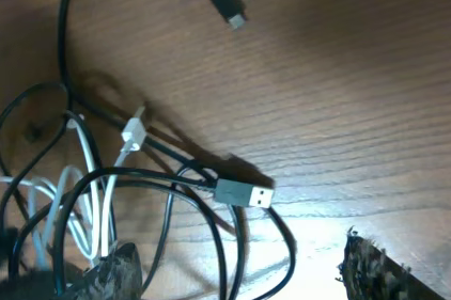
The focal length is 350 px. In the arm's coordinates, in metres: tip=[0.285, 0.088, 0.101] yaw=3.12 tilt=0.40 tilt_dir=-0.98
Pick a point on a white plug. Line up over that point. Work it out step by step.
White plug: at (133, 132)
Spot straight below the gripper: (279, 194)
Offset right in the picture ≈ -0.083 m
Offset up in the picture ≈ 0.035 m
Picture right, in the arm's axes = (cos(yaw), sin(yaw)) = (cos(3.12), sin(3.12)) = (-1.000, 0.022)
Picture up, in the arm's axes = (-sin(yaw), cos(yaw)) = (-0.022, -1.000)
Move = offset right * picture right + offset up * picture up = -0.083 * (-1.000, 0.022) + 0.035 * (-0.022, -1.000) = (0.082, -0.037) m
New position = tip + move = (0.285, 0.088) + (0.082, -0.037) = (0.367, 0.051) m
Distance to move = sqrt(0.082^2 + (-0.037)^2) = 0.090 m
Lined up already (within 0.02 m)? 0.090 >= 0.02, so no
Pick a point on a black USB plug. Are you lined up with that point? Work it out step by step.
Black USB plug: at (245, 192)
Spot straight below the gripper: (279, 194)
Offset right in the picture ≈ -0.019 m
Offset up in the picture ≈ 0.001 m
Picture right, in the arm's axes = (cos(yaw), sin(yaw)) = (cos(3.12), sin(3.12)) = (-1.000, 0.022)
Picture up, in the arm's axes = (-sin(yaw), cos(yaw)) = (-0.022, -1.000)
Move = offset right * picture right + offset up * picture up = -0.019 * (-1.000, 0.022) + 0.001 * (-0.022, -1.000) = (0.019, -0.001) m
New position = tip + move = (0.285, 0.088) + (0.019, -0.001) = (0.304, 0.087) m
Distance to move = sqrt(0.019^2 + (-0.001)^2) = 0.019 m
Lined up (within 0.02 m)? 0.019 < 0.02, so yes
